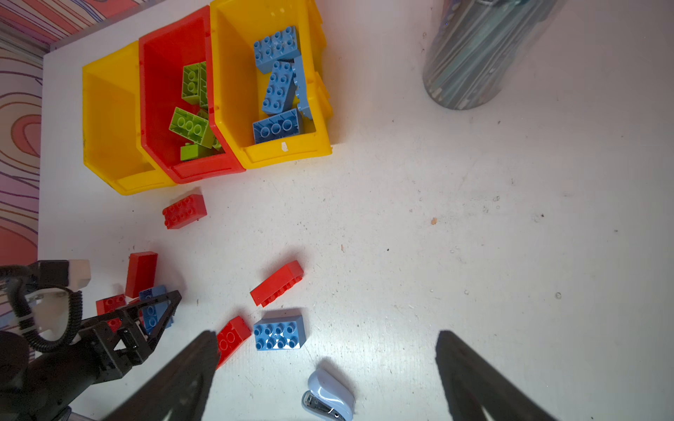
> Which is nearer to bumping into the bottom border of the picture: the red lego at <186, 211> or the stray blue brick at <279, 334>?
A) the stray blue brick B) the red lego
A)
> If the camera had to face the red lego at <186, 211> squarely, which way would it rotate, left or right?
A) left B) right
A)
